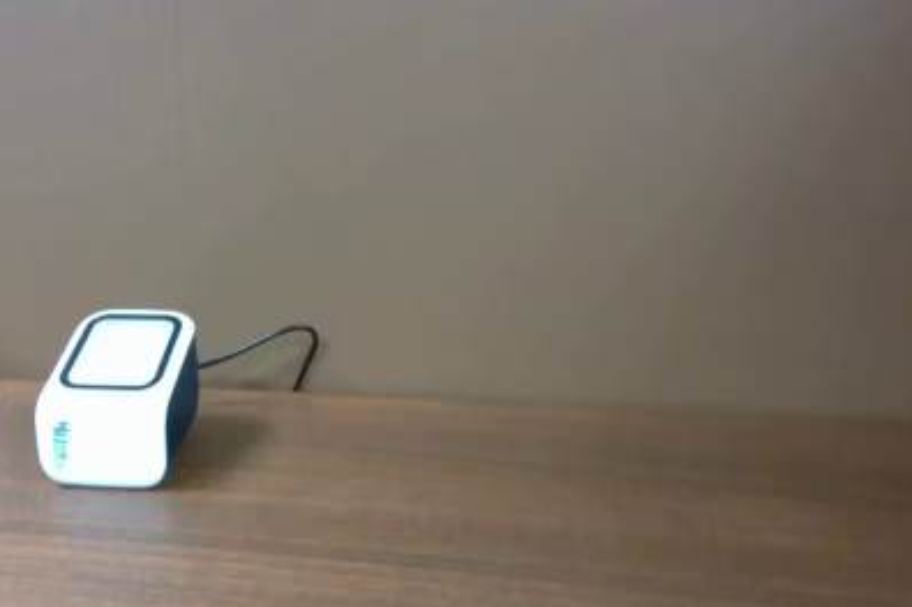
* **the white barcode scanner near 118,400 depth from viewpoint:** 48.6 cm
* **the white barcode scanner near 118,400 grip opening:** 10.4 cm
